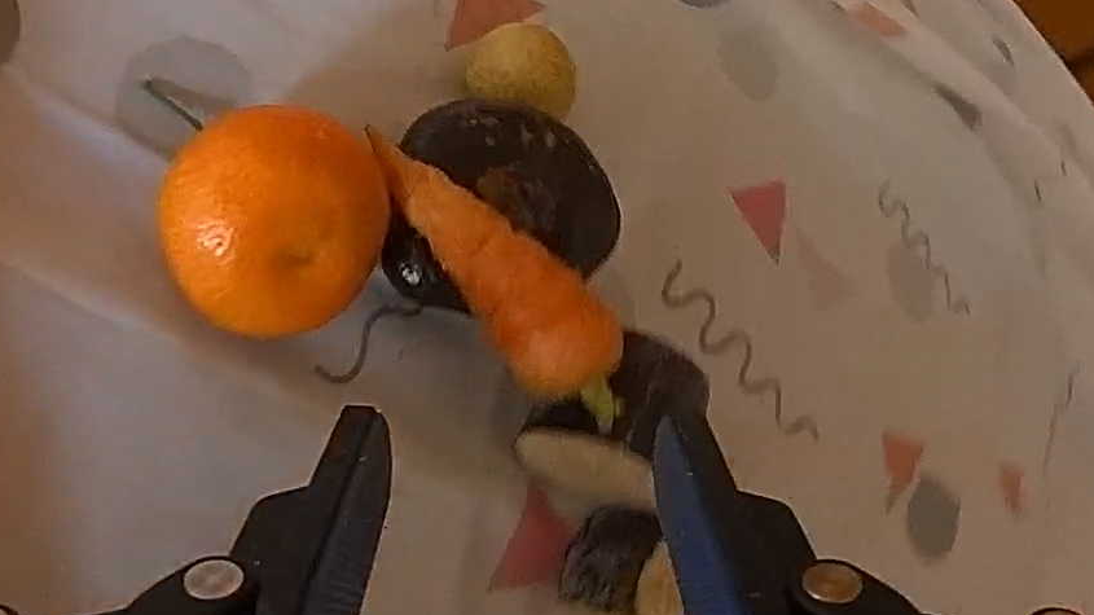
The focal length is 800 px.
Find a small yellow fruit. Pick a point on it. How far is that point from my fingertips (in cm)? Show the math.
Where the fingertips would meet: pixel (521, 427), depth ≈ 13.1 cm
Small yellow fruit: pixel (523, 61), depth ≈ 18.1 cm
Forward = object depth - fingertip depth = 18.1 - 13.1 = 5.0 cm
Right of the fingertips ≈ 0.1 cm
Down from the fingertips ≈ -7.1 cm
Straight-line distance = √(forward² + right² + down²) = √(5.0² + 0.1² + (-7.1)²) = 8.7 cm
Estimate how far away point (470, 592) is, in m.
0.151
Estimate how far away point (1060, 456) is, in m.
0.288
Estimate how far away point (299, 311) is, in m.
0.132
